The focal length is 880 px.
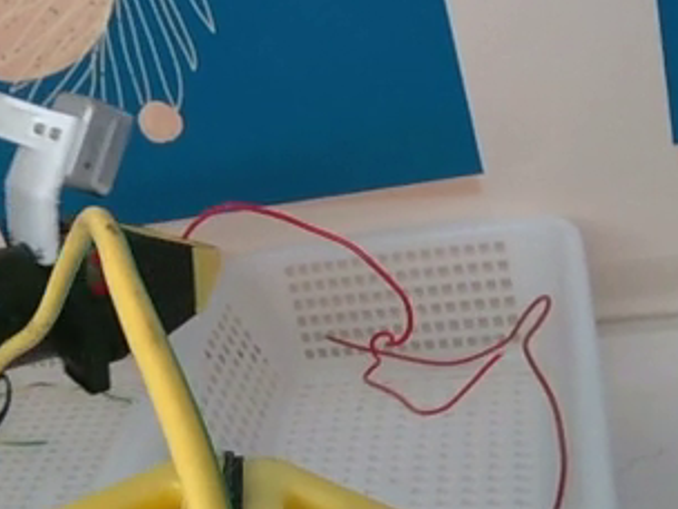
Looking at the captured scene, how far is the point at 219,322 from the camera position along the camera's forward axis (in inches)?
25.12

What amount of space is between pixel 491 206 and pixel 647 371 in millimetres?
151

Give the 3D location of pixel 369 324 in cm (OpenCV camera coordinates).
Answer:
(2.1, 5.2, 67.6)

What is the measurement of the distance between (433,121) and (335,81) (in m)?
0.07

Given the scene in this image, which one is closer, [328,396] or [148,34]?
[148,34]

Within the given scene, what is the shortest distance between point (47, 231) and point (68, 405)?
0.39m

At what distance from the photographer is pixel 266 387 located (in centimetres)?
66.7

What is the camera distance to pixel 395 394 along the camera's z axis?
0.65 m

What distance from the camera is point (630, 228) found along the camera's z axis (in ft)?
2.14

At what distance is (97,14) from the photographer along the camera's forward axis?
2.019 feet

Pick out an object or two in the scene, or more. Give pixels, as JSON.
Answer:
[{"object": "yellow cable", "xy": [148, 347]}]

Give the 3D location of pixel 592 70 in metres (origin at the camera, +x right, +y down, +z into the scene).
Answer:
(0.163, -0.121, 0.589)

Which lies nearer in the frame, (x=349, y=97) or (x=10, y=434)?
(x=349, y=97)

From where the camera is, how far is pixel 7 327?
372 mm

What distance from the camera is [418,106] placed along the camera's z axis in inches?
24.44

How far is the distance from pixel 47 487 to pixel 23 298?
33.4 cm

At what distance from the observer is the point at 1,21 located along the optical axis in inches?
24.75

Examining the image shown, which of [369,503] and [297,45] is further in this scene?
[297,45]
